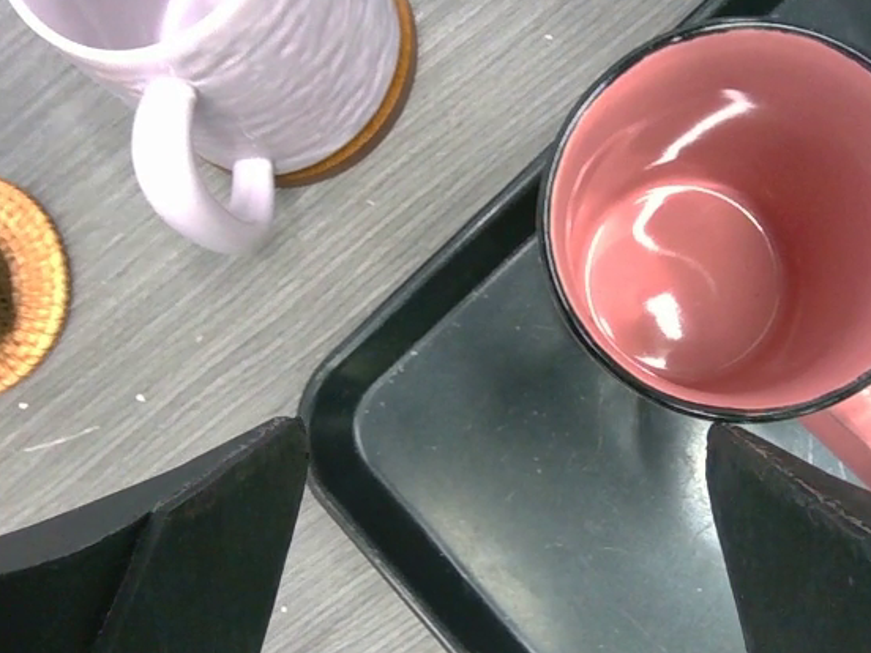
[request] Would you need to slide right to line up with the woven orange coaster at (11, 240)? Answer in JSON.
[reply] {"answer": false}
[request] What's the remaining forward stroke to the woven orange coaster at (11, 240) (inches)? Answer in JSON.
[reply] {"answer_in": 5.5}
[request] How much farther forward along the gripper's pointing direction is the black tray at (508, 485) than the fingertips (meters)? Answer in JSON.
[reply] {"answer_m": 0.050}
